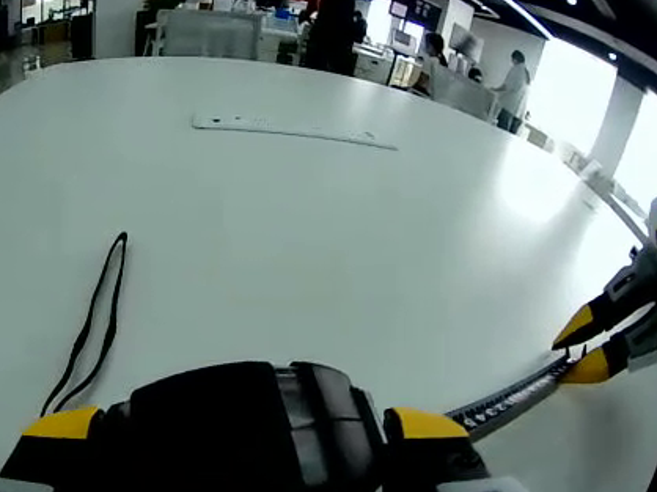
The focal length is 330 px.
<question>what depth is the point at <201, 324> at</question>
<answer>roughly 16.5 centimetres</answer>
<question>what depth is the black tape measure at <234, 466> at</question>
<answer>roughly 5.3 centimetres</answer>
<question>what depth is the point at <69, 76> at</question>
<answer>roughly 49.2 centimetres</answer>
